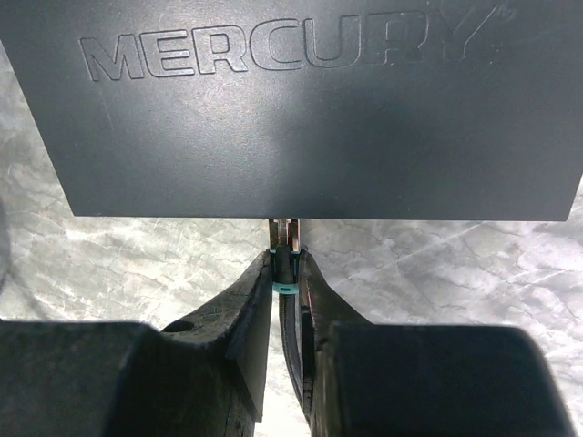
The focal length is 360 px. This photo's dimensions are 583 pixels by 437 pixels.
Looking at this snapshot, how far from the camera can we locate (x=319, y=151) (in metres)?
0.108

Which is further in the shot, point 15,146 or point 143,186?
point 15,146

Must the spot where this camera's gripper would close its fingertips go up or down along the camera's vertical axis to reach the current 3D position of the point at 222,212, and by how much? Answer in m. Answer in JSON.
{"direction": "up", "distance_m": 0.020}

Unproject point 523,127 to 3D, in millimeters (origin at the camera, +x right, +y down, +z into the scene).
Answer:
(61, -24, 96)

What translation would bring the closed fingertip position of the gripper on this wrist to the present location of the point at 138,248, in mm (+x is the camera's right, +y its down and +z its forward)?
(-68, -4, 14)

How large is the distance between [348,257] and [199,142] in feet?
0.244

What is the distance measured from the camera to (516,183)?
10.4cm

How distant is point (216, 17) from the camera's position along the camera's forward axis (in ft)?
0.298

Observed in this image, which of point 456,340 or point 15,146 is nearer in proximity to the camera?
point 456,340

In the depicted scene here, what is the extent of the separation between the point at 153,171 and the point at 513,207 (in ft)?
0.375

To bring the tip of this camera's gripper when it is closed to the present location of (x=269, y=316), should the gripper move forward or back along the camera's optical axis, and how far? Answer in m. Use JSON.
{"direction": "back", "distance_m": 0.027}

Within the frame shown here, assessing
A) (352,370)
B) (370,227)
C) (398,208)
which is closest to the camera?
(352,370)

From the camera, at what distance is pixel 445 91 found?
9.5 cm

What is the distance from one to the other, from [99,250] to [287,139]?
11.5 cm

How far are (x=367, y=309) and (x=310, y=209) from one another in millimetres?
66

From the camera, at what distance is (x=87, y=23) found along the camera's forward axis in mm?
97

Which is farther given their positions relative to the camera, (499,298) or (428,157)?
(499,298)

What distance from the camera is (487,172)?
0.104 m

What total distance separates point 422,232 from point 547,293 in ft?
0.191

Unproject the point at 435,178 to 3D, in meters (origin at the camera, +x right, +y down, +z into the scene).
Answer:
(0.041, -0.011, 0.107)

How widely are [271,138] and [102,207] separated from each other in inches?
2.67

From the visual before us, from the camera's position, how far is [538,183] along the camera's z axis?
0.337 feet

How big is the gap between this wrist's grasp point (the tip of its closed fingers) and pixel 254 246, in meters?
0.015

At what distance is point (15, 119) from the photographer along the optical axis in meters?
0.140

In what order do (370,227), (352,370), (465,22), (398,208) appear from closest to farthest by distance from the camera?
(352,370), (465,22), (398,208), (370,227)

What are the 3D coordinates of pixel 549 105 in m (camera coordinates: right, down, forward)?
(0.065, -0.029, 0.092)

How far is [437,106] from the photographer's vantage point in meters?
0.097
